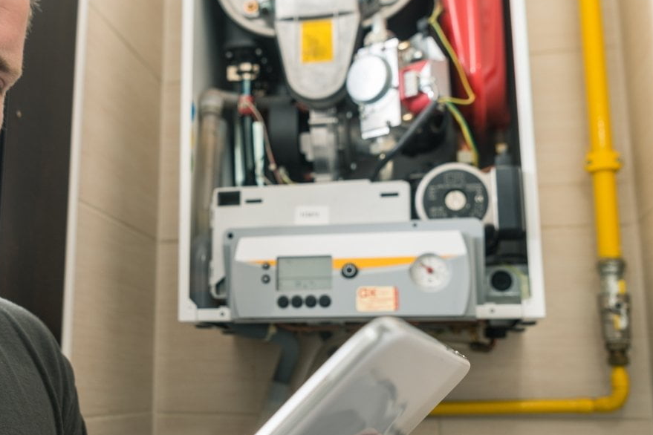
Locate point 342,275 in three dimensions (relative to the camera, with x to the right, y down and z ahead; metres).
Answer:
(0.02, 0.10, 1.37)

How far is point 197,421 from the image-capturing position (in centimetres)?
179

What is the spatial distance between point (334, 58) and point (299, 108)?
0.47 ft

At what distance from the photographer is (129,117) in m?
1.78

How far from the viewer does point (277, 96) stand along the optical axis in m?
1.73

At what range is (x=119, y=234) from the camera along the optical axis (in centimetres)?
169

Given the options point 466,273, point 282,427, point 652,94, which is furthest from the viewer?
point 652,94

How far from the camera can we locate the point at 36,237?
1.33 meters

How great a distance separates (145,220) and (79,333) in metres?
0.44

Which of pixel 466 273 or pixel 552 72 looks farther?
pixel 552 72

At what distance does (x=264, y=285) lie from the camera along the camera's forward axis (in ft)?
4.53

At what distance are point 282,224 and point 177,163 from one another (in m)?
0.59

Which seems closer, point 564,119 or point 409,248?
point 409,248

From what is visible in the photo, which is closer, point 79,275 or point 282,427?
point 282,427

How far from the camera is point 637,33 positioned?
174cm

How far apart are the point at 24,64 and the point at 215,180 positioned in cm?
45

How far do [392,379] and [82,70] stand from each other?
1.26 m

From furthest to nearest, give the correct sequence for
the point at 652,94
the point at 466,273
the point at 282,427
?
the point at 652,94 → the point at 466,273 → the point at 282,427

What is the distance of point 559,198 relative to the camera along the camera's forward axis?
1795 mm

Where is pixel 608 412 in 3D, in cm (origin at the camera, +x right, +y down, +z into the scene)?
(57, 40, 169)

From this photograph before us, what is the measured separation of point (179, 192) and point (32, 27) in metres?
0.60

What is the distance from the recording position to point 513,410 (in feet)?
5.53

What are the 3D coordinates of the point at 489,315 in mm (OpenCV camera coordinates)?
(276, 168, 1408)
